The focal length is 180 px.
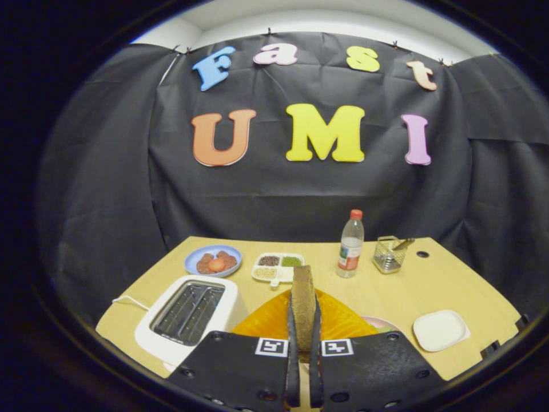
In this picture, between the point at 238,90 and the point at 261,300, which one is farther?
the point at 238,90

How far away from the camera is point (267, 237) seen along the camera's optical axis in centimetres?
88.1

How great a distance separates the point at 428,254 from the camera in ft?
1.67

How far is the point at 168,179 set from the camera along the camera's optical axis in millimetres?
807

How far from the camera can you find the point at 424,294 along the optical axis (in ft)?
1.05

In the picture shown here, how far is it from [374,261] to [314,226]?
367 mm

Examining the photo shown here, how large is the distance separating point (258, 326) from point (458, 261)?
78.5cm

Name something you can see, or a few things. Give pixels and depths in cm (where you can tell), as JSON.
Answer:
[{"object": "glossy orange plate", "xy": [260, 324], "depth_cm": 8.6}, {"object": "brown bread slice", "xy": [303, 302]}, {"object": "white two-slot toaster", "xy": [187, 316]}, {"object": "pale wooden tabletop", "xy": [454, 286], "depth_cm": 29.0}, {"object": "black cloth wall", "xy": [306, 189], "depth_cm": 81.5}]

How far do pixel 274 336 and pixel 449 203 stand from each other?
3.719ft

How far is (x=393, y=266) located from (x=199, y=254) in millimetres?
662

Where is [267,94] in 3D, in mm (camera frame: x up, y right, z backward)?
(595, -66, -715)

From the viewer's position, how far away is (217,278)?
28.2cm

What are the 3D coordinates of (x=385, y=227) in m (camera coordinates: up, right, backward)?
(-0.126, 0.561, -0.811)

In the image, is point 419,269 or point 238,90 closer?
point 419,269

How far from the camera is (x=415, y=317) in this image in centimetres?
25.2

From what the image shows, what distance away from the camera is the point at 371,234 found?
32.65 inches

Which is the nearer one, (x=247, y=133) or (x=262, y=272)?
(x=262, y=272)

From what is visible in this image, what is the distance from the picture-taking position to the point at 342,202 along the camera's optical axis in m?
0.81
